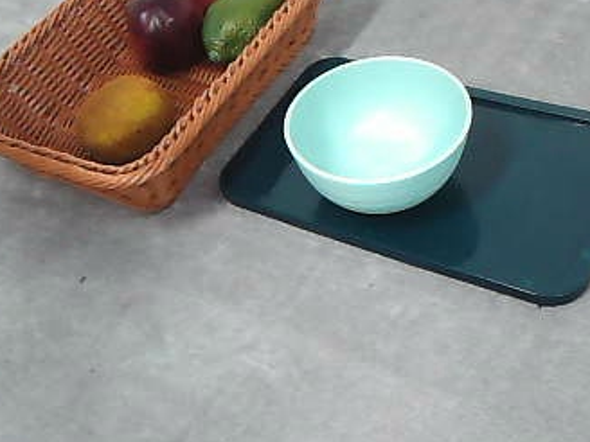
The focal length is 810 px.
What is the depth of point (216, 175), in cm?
59.7
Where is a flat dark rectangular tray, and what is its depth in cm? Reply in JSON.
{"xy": [553, 203], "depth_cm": 52.4}
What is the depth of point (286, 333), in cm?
49.7
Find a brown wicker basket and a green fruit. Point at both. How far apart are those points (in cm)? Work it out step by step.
Brown wicker basket: pixel (33, 96), depth ≈ 63.2 cm
Green fruit: pixel (241, 20), depth ≈ 61.5 cm
Gap across the image ≈ 17.2 cm
Depth gap = 63.2 - 61.5 = 1.7 cm
Straight-line distance = sqrt(gap across the image^2 + depth gap^2) = sqrt(17.2^2 + 1.7^2) = 17.3 cm
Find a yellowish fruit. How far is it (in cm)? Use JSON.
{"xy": [125, 117], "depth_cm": 56.9}
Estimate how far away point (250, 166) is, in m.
0.59
